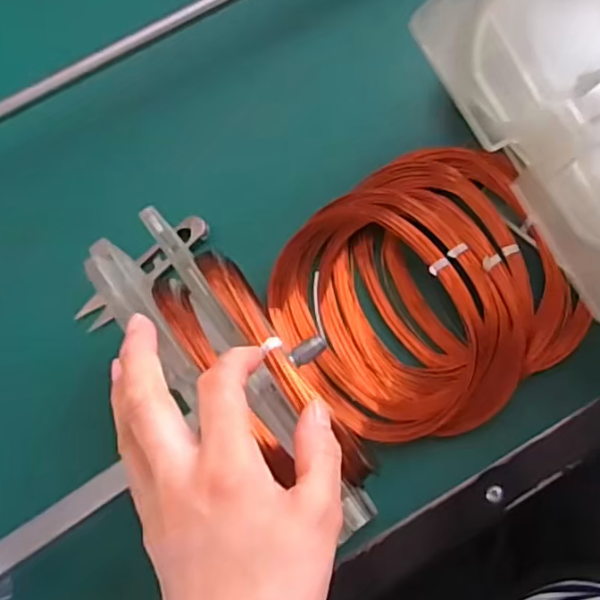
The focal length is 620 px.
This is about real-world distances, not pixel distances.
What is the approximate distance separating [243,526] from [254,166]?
31.8 cm

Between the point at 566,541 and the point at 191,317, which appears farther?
the point at 566,541

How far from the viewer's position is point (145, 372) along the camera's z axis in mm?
281

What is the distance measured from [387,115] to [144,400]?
0.30m

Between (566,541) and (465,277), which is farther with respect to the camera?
(566,541)

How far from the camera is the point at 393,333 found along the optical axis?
40.4cm

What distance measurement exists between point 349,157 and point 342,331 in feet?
0.51

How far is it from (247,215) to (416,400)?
211 mm

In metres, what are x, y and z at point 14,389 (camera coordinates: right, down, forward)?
(-0.191, 0.064, 0.491)

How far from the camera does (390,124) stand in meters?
0.48

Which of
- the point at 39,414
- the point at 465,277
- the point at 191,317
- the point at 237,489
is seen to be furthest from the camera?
the point at 39,414

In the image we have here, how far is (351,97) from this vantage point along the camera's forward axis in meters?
0.48

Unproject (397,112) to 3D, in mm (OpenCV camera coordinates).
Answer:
(80, -144, 473)

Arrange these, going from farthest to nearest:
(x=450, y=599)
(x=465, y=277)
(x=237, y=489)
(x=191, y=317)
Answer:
1. (x=450, y=599)
2. (x=465, y=277)
3. (x=191, y=317)
4. (x=237, y=489)

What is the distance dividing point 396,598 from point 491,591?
95 mm

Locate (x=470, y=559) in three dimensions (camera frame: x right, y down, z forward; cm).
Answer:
(17.8, 26.6, 61.1)

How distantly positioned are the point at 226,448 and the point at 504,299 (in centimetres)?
20.1

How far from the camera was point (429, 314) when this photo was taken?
1.320 ft

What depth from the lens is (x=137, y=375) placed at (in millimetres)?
279

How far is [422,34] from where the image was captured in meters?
0.32

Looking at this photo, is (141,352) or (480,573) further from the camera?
(480,573)

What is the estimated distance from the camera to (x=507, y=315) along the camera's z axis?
370mm

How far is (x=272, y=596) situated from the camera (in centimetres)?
23.9
